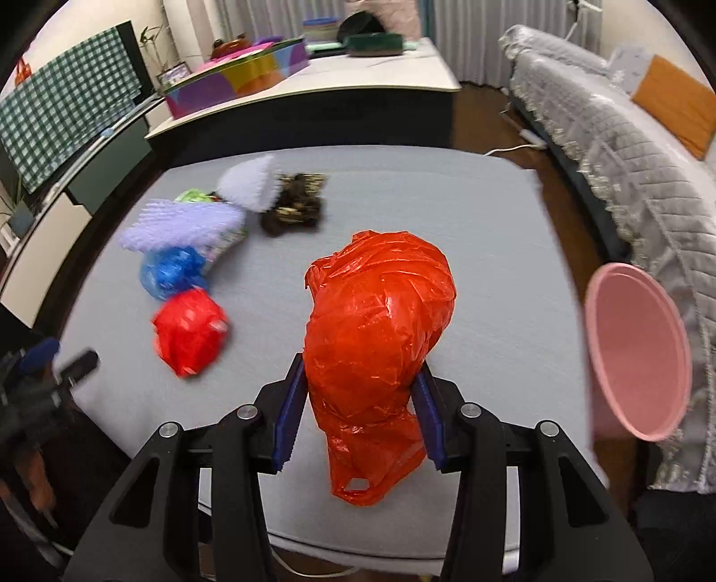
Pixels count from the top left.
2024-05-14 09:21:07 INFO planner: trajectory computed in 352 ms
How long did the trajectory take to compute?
352 ms
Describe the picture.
A gripper holds a crumpled plastic bag over a grey table with other bundled items on it, in a room with a quilted sofa and a tub to the right.
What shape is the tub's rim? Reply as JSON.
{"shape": "round"}
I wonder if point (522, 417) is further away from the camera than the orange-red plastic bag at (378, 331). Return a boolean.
True
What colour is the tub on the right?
The tub on the right is pink.
